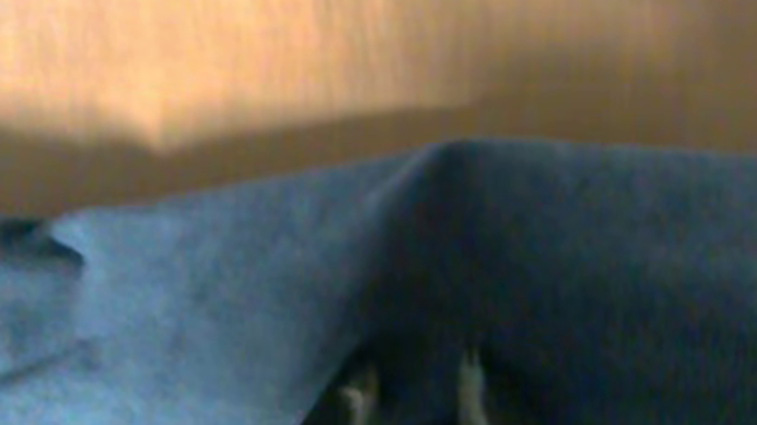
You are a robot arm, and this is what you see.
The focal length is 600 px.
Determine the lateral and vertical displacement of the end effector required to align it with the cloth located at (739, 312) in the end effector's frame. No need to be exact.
right 5 cm, up 2 cm
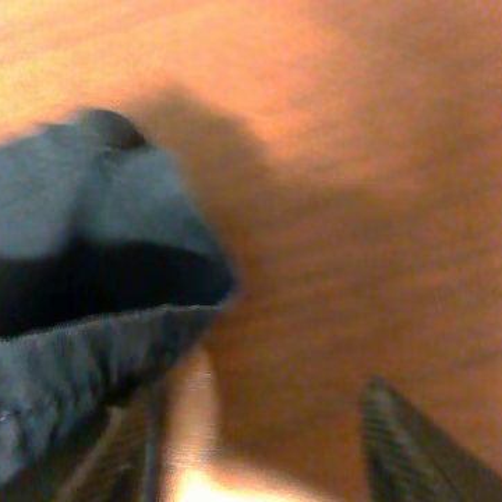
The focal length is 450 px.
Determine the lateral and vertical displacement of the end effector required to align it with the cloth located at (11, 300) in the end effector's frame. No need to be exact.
left 7 cm, up 0 cm
